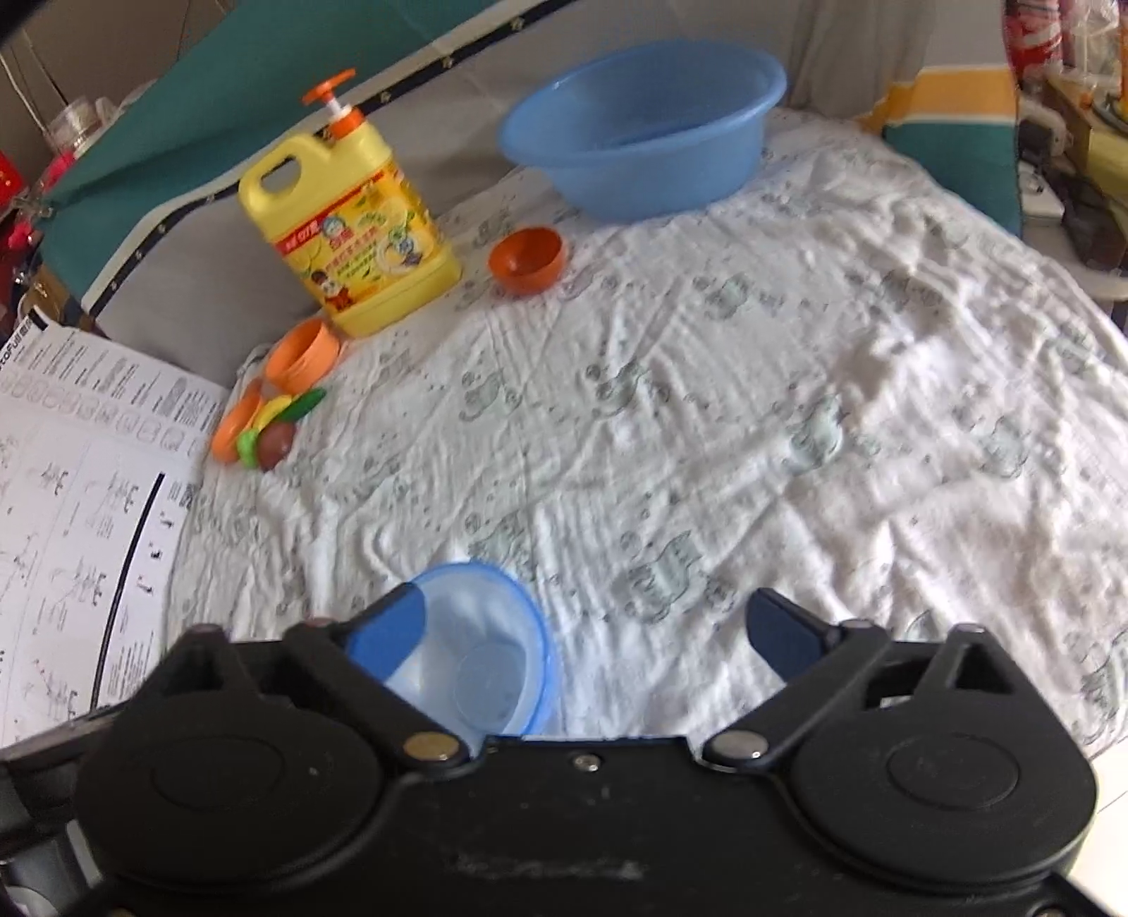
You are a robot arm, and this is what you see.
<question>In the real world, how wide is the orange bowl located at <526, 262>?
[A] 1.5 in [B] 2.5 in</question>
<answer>B</answer>
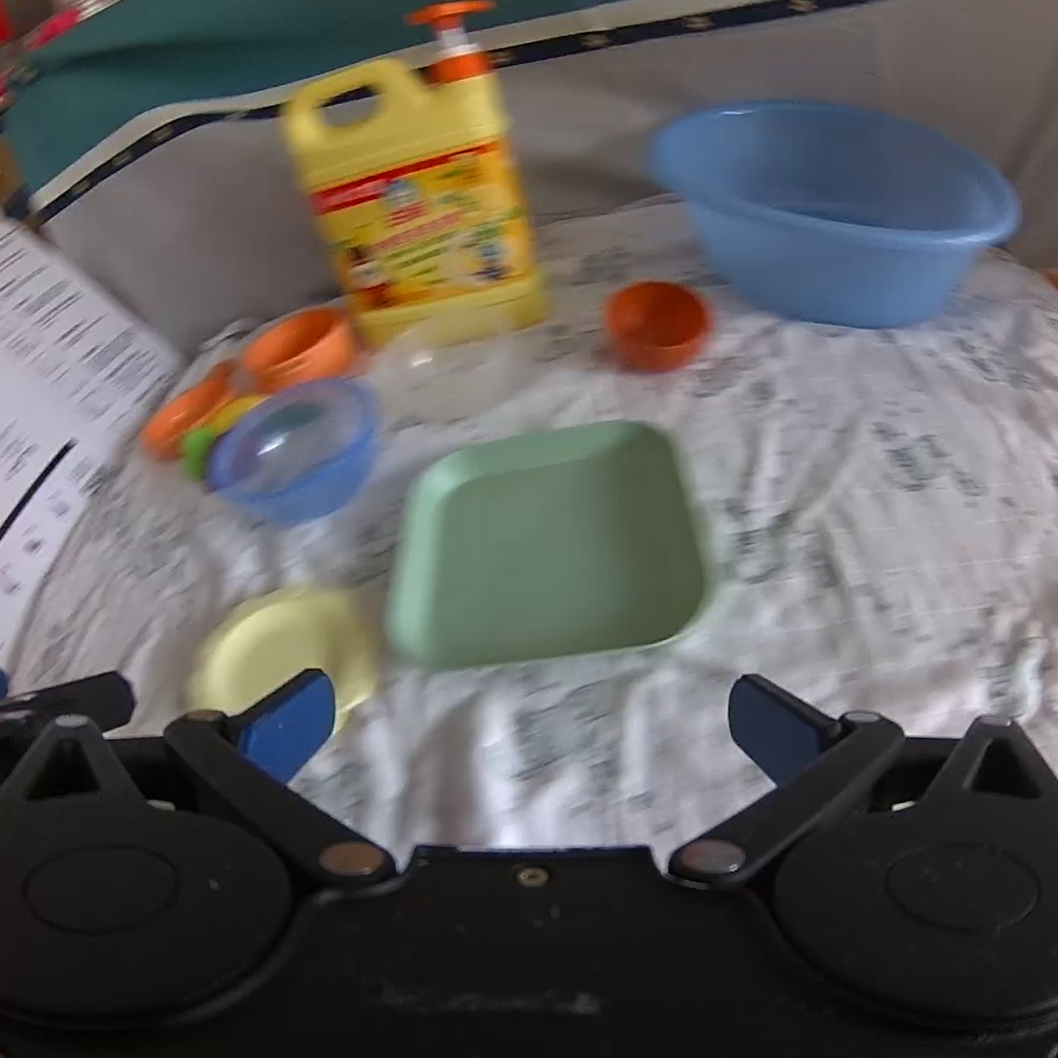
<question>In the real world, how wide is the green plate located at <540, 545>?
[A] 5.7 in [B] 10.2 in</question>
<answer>A</answer>
